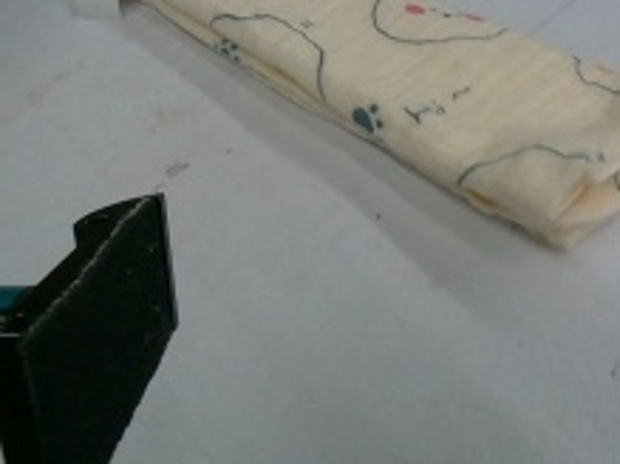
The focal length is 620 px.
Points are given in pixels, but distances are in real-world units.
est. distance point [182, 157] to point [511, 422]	15.3 centimetres
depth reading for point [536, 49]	20.7 centimetres
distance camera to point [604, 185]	17.6 centimetres
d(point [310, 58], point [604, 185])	10.8 centimetres
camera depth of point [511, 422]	15.8 centimetres
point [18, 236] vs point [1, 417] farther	point [18, 236]
